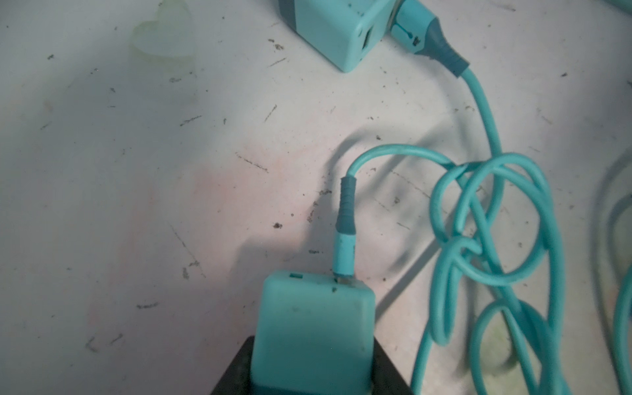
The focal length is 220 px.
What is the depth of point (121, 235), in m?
0.107
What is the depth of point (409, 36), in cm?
9.8
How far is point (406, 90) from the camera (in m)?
0.107
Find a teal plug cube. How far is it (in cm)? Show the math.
Pixel: (312, 351)
Edges: (256, 332), (373, 339)
Apparent size = √((373 - 256)² + (339 - 332)²) = 117 px
True size ≈ 3.9 cm
Depth = focal length · true size / apparent size = 220 · 3.9 / 117 = 7.3 cm
